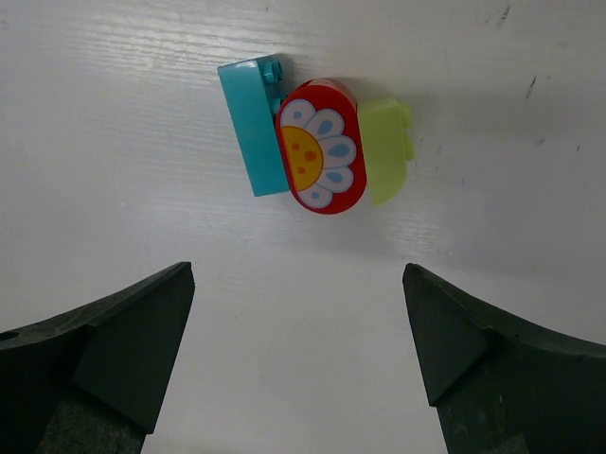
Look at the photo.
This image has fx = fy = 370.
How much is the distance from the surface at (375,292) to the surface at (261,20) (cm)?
17.3 centimeters
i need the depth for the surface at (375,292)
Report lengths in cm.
24.7 centimeters
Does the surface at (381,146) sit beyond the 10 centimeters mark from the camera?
Yes
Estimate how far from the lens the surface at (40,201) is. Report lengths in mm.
242 millimeters
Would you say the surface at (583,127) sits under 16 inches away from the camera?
Yes
